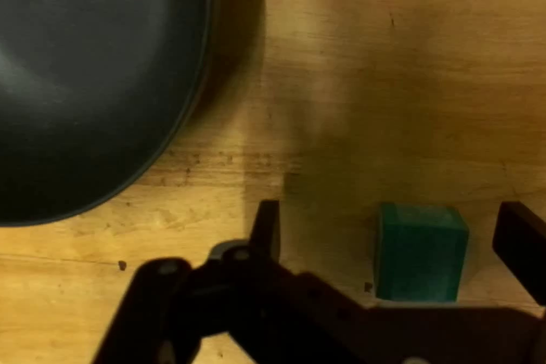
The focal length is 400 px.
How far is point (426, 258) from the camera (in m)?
0.165
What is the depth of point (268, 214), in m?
0.140
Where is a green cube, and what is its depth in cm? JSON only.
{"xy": [422, 260], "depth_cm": 16.6}
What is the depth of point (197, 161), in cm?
19.4
